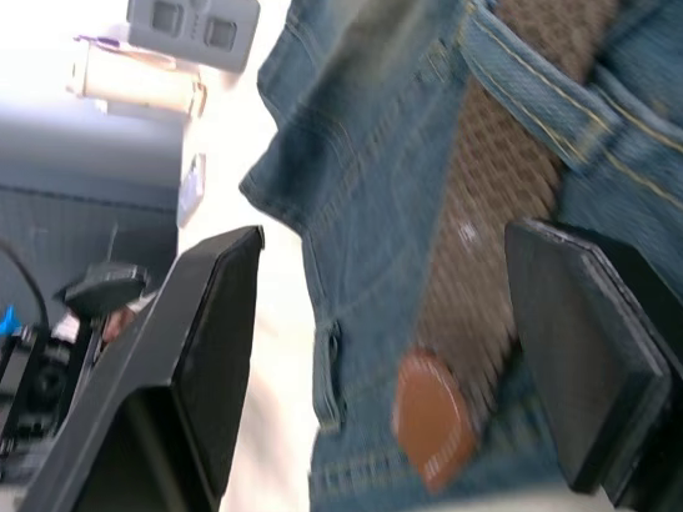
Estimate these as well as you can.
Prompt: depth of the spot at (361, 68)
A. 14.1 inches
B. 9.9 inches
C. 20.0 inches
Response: B

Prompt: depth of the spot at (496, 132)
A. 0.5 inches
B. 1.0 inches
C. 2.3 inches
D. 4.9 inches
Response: D

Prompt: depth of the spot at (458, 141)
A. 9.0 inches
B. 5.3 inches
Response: B

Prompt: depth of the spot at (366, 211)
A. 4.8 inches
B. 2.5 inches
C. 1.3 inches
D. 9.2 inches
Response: D

